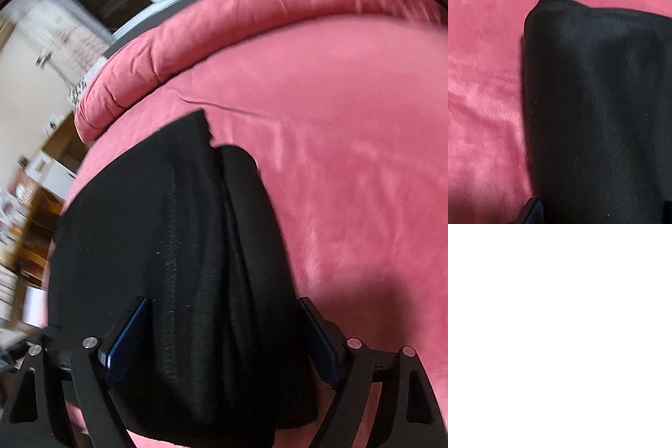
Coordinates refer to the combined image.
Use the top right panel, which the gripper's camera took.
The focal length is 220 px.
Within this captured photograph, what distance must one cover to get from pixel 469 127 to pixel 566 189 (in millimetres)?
90

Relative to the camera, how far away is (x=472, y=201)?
0.131 metres

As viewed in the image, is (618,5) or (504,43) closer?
(504,43)

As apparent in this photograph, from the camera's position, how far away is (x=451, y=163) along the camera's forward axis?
14.1 centimetres

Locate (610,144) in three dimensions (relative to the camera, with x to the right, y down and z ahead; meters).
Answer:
(0.025, 0.016, 0.109)

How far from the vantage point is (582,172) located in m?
0.107

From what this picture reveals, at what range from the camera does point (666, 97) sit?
13.7 centimetres

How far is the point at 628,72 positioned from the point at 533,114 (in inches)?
2.59

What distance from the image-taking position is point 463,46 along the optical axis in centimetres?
18.7

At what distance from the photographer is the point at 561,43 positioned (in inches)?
5.54

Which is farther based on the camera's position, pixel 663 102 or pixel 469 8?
pixel 469 8

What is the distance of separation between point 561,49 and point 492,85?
0.068 meters

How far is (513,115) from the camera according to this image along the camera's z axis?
0.169 meters

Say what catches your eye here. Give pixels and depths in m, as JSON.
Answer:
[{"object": "folded black pants", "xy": [640, 119], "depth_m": 0.122}]

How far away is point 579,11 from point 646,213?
141mm

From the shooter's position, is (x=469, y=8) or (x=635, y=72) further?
(x=469, y=8)

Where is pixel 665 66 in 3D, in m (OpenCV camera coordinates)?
(0.075, -0.035, 0.147)

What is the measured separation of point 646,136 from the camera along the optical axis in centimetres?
11.8
